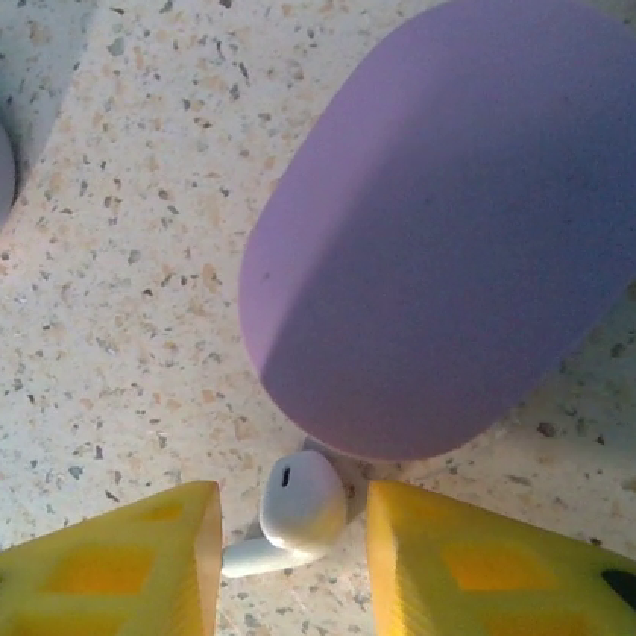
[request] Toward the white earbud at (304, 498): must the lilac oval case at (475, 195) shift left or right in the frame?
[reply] left
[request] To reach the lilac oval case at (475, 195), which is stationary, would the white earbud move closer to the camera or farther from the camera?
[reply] closer
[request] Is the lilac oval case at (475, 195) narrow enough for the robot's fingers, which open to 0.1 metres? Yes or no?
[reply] yes
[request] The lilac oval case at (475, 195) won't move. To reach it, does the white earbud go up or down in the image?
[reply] up
